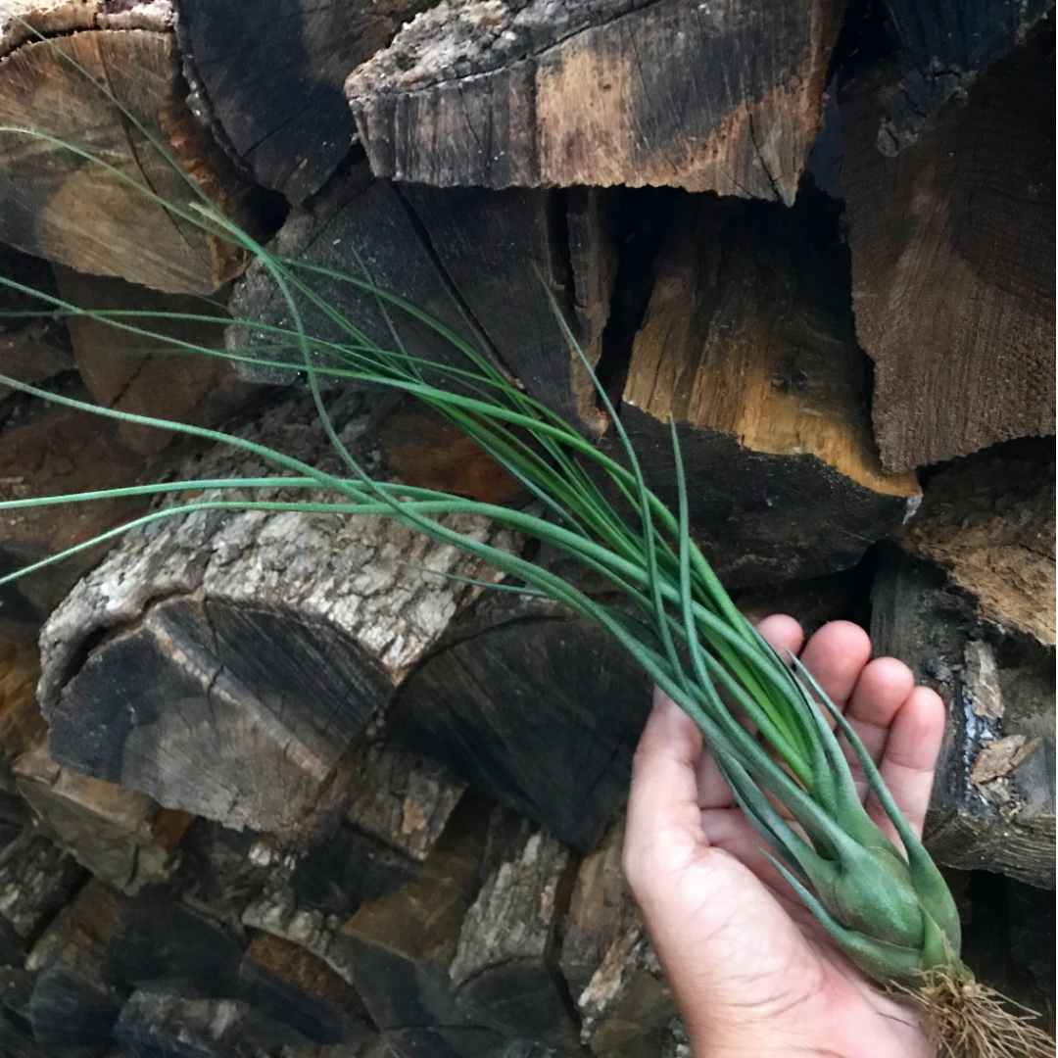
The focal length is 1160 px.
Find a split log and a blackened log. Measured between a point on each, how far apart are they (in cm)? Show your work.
Split log: at (247, 645), depth ≈ 48.8 cm
Blackened log: at (762, 393), depth ≈ 45.3 cm
Difference in the image plane ≈ 23.3 cm
Depth difference = 48.8 - 45.3 = 3.5 cm
Straight-line distance = sqrt(difference in the image plane^2 + depth difference^2) = sqrt(23.3^2 + 3.5^2) = 23.6 cm
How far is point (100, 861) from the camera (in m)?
0.610
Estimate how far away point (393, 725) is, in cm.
59.2
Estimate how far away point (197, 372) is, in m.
0.541
